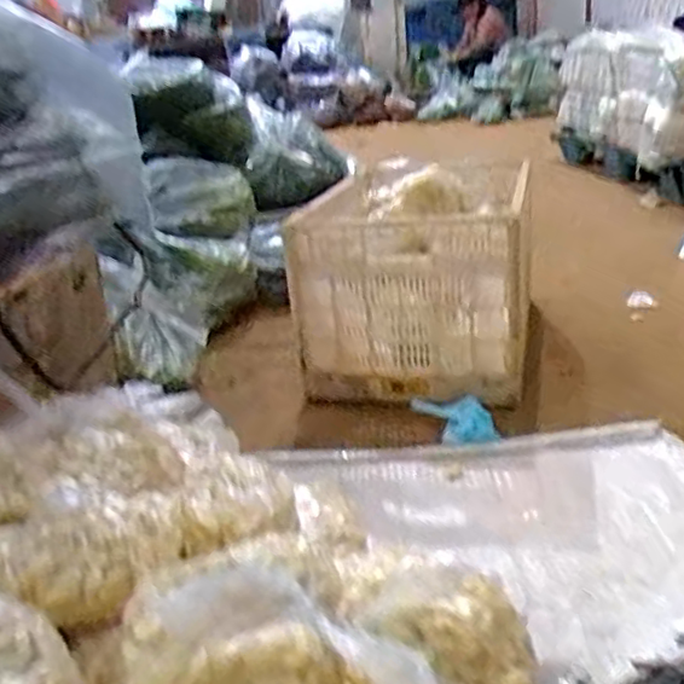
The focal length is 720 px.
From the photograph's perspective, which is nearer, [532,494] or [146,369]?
[532,494]

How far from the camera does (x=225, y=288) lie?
1562 millimetres

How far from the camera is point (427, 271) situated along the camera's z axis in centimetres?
112.5

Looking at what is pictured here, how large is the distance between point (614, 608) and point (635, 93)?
209.6 cm

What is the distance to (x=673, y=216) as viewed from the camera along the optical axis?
2.36m

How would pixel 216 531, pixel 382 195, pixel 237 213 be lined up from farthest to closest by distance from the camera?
pixel 237 213
pixel 382 195
pixel 216 531

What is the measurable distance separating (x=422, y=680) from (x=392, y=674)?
0.067ft

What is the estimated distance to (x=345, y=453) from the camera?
3.430 ft

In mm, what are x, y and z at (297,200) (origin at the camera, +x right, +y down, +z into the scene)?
(-121, -390, 1985)

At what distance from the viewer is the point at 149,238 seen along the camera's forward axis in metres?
1.29

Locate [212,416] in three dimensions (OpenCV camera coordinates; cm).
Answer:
(-18.3, 10.5, 101.7)

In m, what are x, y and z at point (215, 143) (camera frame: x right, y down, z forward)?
(-0.349, -0.550, 1.998)

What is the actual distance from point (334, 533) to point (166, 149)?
1.31m

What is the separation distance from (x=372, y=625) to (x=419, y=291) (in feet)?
2.26

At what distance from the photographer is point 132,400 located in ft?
2.42

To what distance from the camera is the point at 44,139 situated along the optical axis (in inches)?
29.75

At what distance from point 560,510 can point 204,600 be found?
524mm

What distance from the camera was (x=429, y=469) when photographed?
989 millimetres

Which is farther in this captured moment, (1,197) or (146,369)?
(146,369)

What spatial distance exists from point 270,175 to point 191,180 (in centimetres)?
22.1

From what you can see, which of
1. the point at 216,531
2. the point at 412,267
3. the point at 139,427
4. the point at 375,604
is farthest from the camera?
the point at 412,267

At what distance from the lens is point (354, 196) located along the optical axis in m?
1.47

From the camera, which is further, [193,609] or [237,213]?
[237,213]
